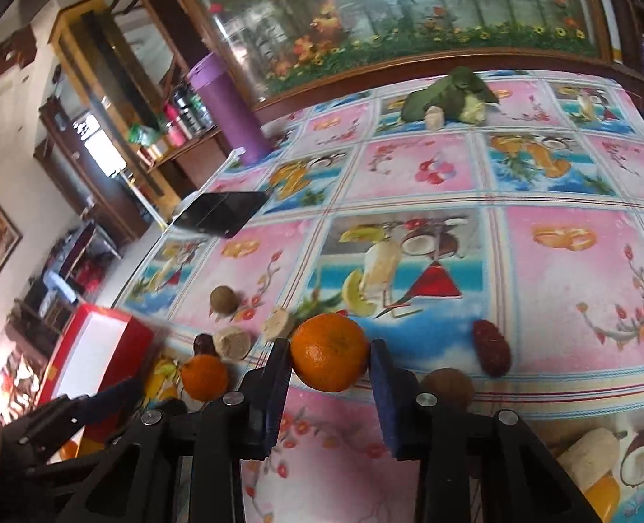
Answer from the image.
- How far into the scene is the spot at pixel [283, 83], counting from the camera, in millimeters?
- 1171 mm
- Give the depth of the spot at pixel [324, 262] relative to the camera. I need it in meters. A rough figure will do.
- 0.21 m
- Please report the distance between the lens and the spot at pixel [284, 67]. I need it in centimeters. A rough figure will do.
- 111 cm
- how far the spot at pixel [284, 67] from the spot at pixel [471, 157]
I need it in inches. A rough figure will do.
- 50 in
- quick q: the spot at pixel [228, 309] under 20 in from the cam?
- yes
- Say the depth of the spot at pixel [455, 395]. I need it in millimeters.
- 97 mm
